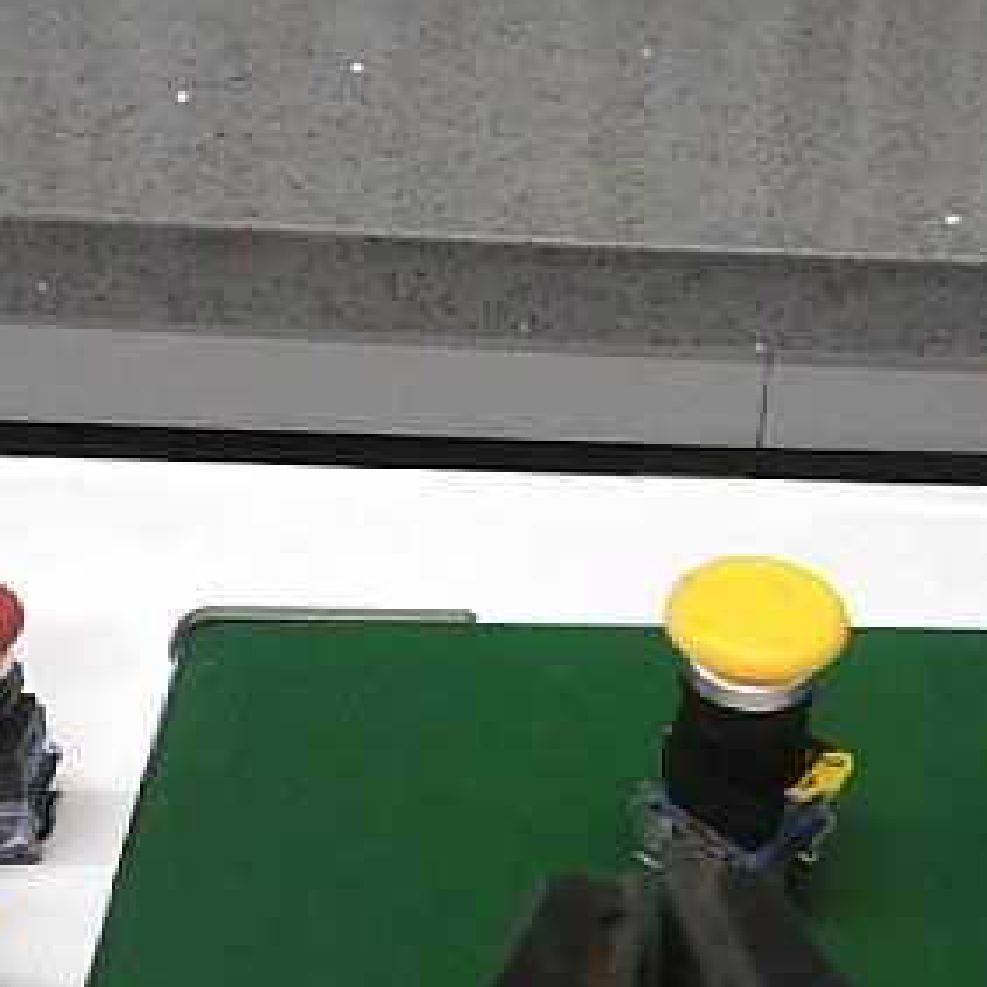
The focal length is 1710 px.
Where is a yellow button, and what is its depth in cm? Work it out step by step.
Location: (757, 621)
Edges: (666, 621), (848, 621)
Size in the image = 848 − 666 = 182 px
Actual size ≈ 3.7 cm
Depth = focal length × actual size / size in the image = 1710 × 3.7 / 182 = 34.8 cm
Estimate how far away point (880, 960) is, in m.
0.375
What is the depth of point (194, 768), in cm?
41.1
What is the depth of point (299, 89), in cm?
68.2
